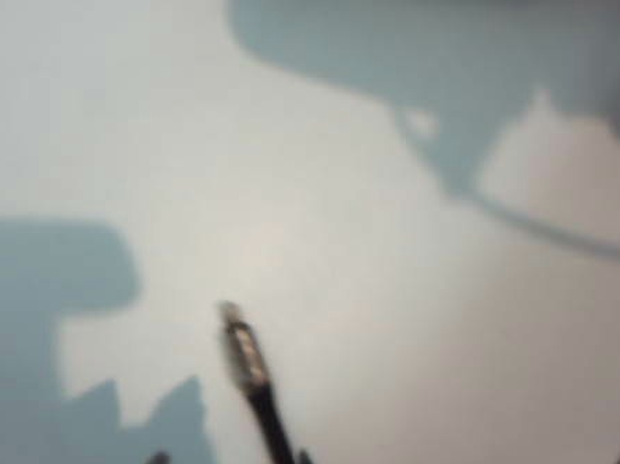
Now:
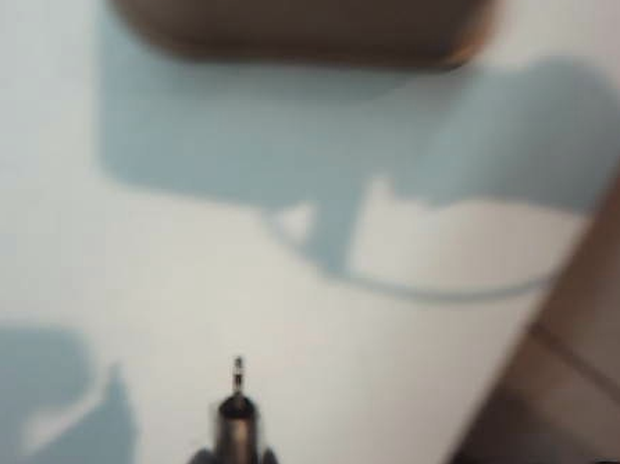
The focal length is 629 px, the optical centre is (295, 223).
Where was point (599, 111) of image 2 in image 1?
out of view
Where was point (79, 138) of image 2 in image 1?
[170, 21]
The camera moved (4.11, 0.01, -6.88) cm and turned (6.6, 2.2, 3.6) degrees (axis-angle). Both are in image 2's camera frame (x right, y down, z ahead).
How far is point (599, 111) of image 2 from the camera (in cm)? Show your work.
Same point in image 1: out of view, so can't triangulate
Depth ≈ 31.4 cm
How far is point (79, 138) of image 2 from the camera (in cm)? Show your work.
Same point in image 1: (170, 21)
Lens distortion: small
Corrected for the turn = (170, 21) rotated by (-6.6, -2.2, -3.6) degrees = (139, 106)
Parallax in x = 139 − 79 = 60 px
Pixels from centre = 139 − 295 = -156 px
Depth = (focal length × move right − pixels from centre × move ahead) / parallax = (629 × 4.11 − (-156) × (-6.88)) / 60 = (2585.19 − 1073.28) / 60 = 1511.91 / 60 = 25.2 cm
